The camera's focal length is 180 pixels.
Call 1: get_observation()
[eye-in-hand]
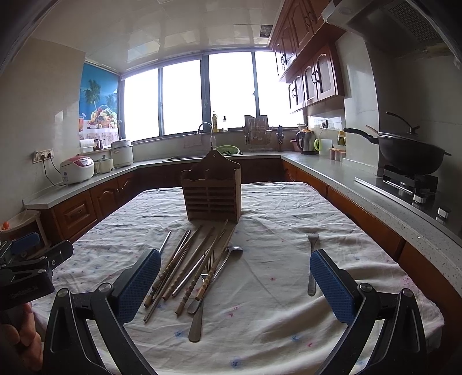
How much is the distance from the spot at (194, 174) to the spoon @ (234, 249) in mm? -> About 257 millimeters
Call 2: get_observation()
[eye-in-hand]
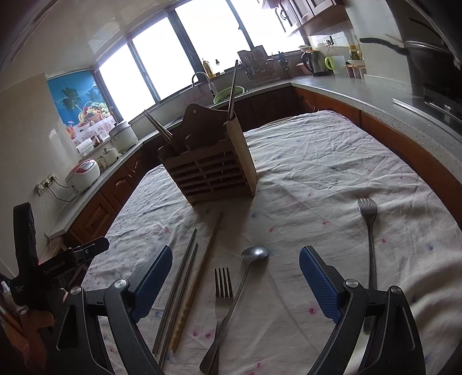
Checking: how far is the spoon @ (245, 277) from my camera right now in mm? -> About 201 millimeters
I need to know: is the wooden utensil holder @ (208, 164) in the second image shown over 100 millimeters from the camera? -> Yep
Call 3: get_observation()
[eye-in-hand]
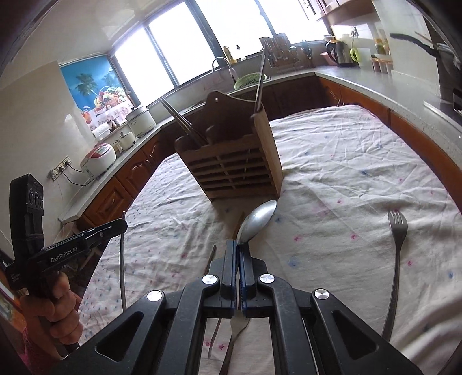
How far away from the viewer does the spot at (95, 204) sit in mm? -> About 843 millimeters
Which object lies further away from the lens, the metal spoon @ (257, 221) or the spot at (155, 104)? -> The spot at (155, 104)
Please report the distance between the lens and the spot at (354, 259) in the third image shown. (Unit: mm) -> About 160 millimeters
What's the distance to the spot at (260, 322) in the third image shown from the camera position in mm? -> About 156 millimeters
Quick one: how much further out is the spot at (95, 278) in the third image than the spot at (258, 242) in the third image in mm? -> About 73 millimeters
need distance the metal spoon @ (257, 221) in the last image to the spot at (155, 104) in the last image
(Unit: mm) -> About 2416 millimeters
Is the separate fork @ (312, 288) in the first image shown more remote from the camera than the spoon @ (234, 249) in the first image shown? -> Nope
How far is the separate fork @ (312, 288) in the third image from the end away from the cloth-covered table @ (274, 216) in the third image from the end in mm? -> About 263 millimeters
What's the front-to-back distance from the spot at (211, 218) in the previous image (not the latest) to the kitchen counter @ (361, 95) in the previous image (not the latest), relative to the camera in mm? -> About 104 millimeters
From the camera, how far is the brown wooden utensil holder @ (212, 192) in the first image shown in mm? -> About 442 millimeters
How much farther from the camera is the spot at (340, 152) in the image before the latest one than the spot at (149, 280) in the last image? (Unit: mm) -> 56 millimeters
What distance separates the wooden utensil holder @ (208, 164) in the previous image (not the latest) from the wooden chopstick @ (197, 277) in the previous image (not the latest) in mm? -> About 178 millimeters
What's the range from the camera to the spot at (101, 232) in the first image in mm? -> About 412 millimeters
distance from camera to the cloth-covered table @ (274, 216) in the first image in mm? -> About 475 millimeters
